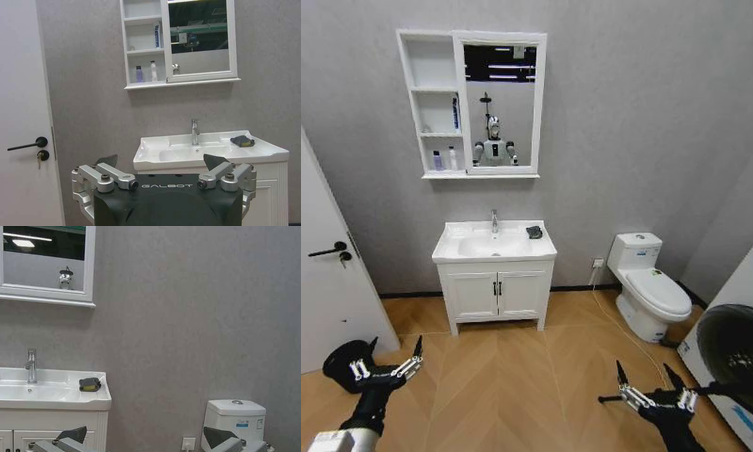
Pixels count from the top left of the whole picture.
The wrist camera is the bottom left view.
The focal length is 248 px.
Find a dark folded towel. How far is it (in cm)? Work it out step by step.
Location: (90, 385)
Opposite edges: (79, 384), (100, 384)
Span in the image = 100 − 79 = 21 px
True span ≈ 10.4 cm
Distance = focal length × true span / span in the image = 248 × 10.4 / 21 = 122.8 cm
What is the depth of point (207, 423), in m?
1.437
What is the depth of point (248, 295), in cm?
137.6
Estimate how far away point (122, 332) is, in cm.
131.8
